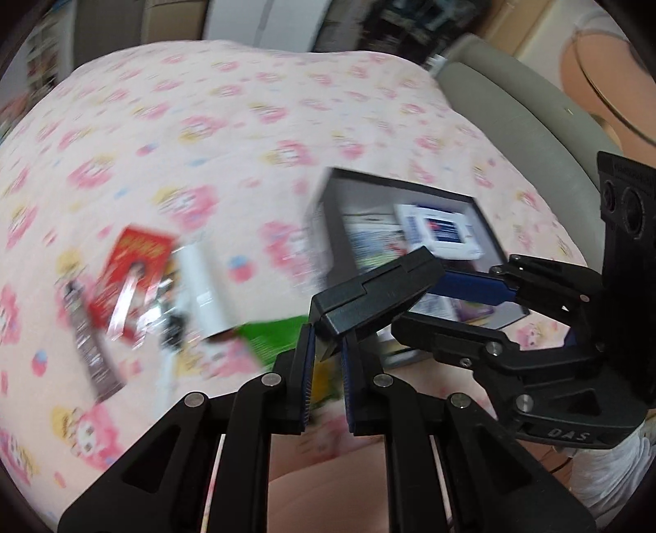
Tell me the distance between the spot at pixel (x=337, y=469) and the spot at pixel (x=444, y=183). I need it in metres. roughly 0.598 metres
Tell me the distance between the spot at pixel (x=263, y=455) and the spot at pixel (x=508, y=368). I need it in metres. roughly 0.102 metres
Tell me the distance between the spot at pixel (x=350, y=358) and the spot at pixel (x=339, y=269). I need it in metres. roughly 0.164 metres
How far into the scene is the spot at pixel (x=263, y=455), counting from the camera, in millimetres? roughly 48 millimetres
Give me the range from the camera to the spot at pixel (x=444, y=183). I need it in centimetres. roughly 53.9 centimetres
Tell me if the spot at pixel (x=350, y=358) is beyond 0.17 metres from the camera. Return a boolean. false
